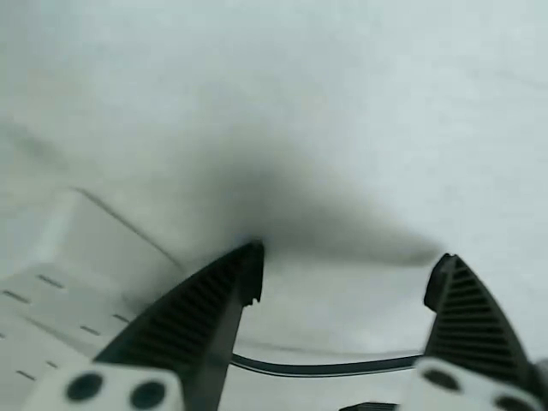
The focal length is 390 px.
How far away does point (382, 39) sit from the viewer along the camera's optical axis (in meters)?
0.082

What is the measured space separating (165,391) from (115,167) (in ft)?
0.211

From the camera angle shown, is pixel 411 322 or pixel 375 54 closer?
pixel 375 54

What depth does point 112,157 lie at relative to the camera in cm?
10.8

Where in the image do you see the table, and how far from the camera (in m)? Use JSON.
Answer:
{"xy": [342, 103], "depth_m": 0.094}

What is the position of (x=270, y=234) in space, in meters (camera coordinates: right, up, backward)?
(0.000, -0.012, -0.131)

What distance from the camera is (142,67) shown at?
89mm

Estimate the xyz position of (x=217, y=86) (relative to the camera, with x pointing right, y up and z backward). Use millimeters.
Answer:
(-12, 27, -91)

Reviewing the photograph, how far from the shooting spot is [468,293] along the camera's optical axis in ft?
0.328

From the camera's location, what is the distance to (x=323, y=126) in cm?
9.7

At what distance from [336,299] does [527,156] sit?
0.088 m

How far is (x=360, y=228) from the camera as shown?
0.128m

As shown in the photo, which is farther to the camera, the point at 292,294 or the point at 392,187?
the point at 292,294

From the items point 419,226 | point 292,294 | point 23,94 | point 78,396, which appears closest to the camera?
point 78,396

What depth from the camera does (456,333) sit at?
89 mm

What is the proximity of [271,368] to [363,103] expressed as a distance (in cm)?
16.0

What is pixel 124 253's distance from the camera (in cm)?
12.1
